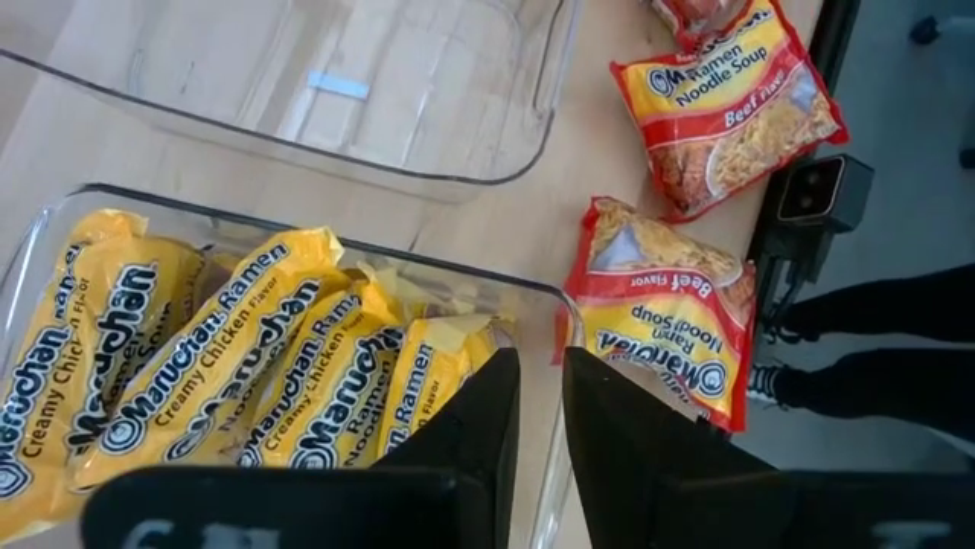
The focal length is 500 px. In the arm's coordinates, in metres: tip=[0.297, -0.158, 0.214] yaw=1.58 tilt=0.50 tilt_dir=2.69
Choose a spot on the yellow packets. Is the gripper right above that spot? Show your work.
Yellow packets: at (229, 374)
Spot straight below the gripper: (456, 346)
Gap right in the picture ≈ -0.094 m
Gap up in the picture ≈ -0.010 m
Picture right, in the arm's axes = (cos(yaw), sin(yaw)) = (cos(1.58), sin(1.58)) = (-0.009, 1.000)
Picture up, in the arm's axes = (-sin(yaw), cos(yaw)) = (-1.000, -0.009)
Move = gap right · picture right + gap up · picture up = -0.094 · (-0.009, 1.000) + (-0.010) · (-1.000, -0.009) = (0.011, -0.094) m
Goal = tip + move = (0.297, -0.158) + (0.011, -0.094) = (0.308, -0.252) m
Distance to move = √(0.011² + (-0.094)²) = 0.095 m
Lined up (within 0.02 m)? 0.095 ≥ 0.02, so no
